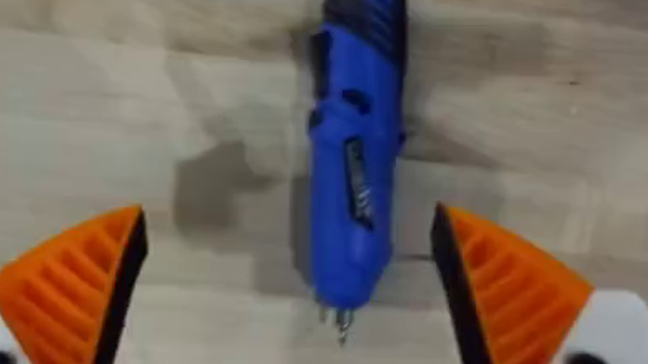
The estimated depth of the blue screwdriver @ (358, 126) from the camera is 0.33 m.
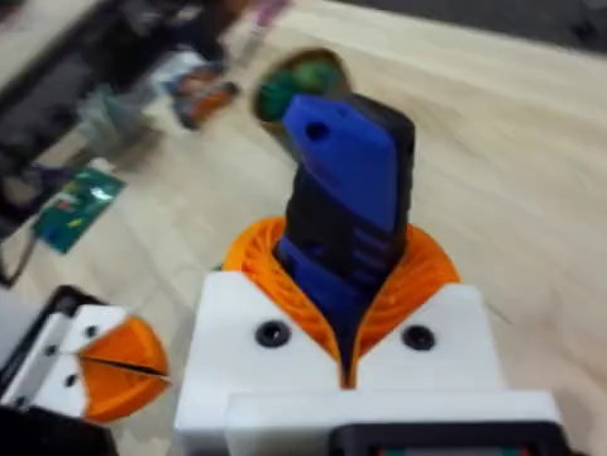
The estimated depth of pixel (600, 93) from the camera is 0.54 m.
